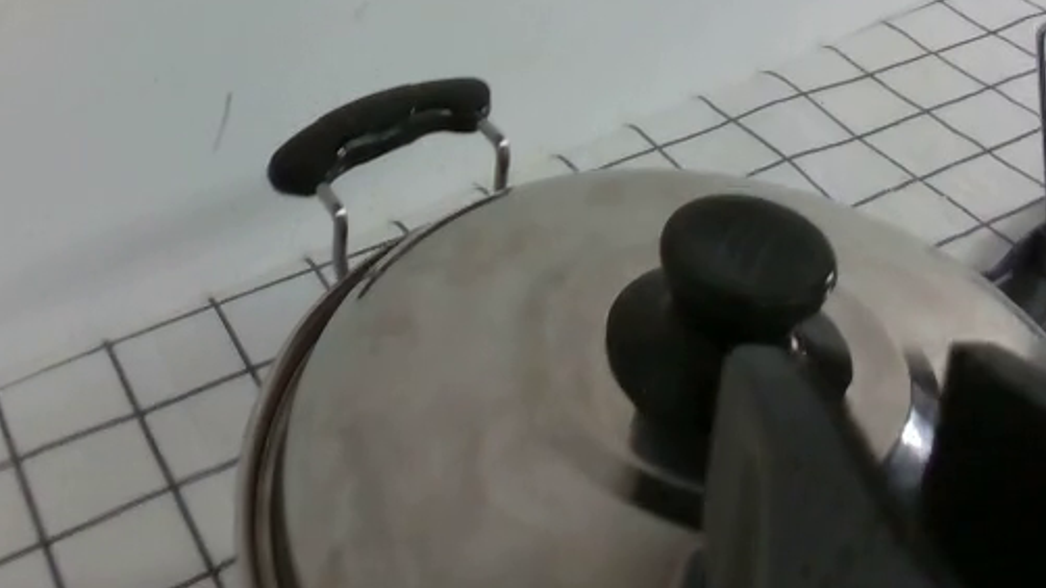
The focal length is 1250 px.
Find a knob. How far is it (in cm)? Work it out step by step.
Pixel: (746, 265)
Edge pixels: (663, 270), (834, 270)
Size in pixels = 834 − 663 = 171 px
Real size ≈ 3.5 cm
Distance from the camera = focal length × real size / size in pixels = 1250 × 3.5 / 171 = 25.6 cm
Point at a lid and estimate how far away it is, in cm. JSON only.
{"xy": [474, 457], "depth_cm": 28.1}
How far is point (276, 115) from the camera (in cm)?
54.4
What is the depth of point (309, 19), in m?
0.53
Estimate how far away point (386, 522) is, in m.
0.28
